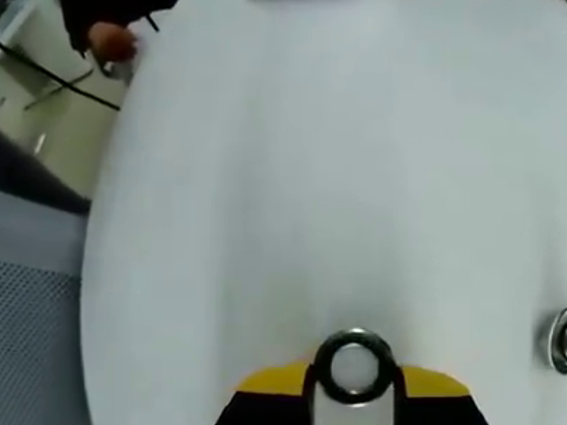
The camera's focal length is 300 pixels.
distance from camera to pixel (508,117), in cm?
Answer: 13.6 cm
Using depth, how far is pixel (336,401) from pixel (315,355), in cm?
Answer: 2.3 cm
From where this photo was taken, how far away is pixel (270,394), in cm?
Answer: 7.8 cm
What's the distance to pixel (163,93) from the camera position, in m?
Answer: 0.191 m
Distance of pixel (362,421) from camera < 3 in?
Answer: no
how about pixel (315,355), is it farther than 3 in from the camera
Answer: yes
